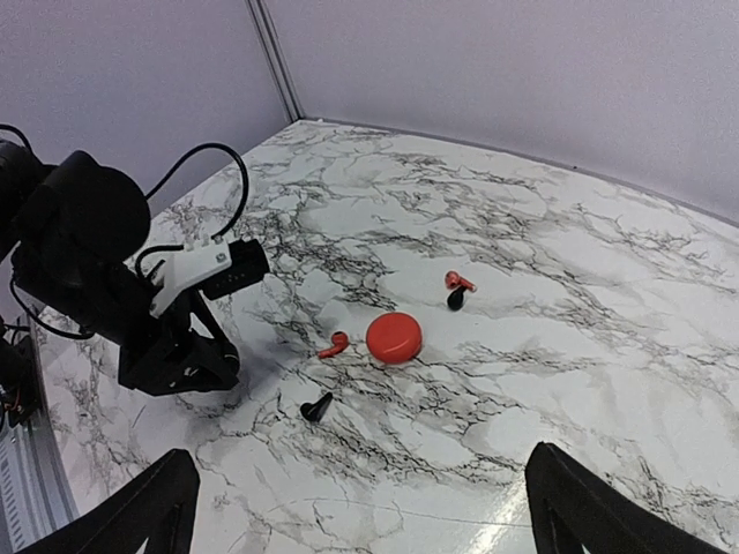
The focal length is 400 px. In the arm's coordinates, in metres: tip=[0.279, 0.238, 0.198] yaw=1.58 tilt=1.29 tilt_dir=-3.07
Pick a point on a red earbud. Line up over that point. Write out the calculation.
Red earbud: at (340, 339)
Spot straight below the gripper: below the picture
Gap right in the picture: about -0.061 m
Gap up in the picture: about 0.193 m
Picture right, in the arm's axes = (cos(yaw), sin(yaw)) = (cos(1.58), sin(1.58)) = (-0.009, 1.000)
Picture up, in the arm's axes = (-sin(yaw), cos(yaw)) = (-1.000, -0.009)
Move = gap right * picture right + gap up * picture up = -0.061 * (-0.009, 1.000) + 0.193 * (-1.000, -0.009) = (-0.192, -0.063) m
Target = tip + move = (0.279, 0.238) + (-0.192, -0.063) = (0.087, 0.175) m
Length of the move = sqrt((-0.192)^2 + (-0.063)^2) = 0.202 m
Lined up before the move (within 0.02 m)? 0.202 >= 0.02, so no
